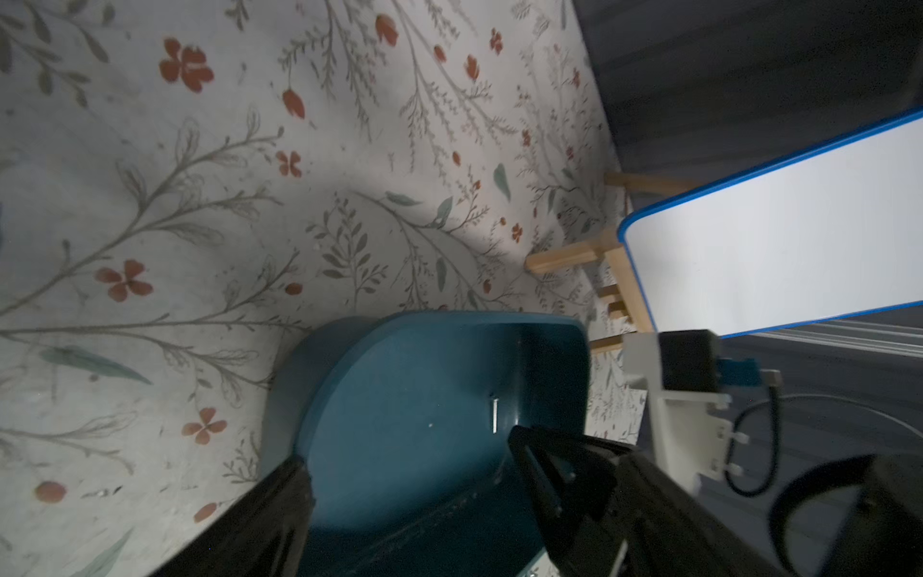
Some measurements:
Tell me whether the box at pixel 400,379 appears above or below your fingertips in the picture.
above

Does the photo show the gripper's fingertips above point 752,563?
yes

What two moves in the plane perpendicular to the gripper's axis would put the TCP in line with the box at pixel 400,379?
left by 1.5 inches, down by 2.3 inches

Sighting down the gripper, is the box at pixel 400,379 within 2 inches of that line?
no

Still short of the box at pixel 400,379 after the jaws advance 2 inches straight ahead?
yes

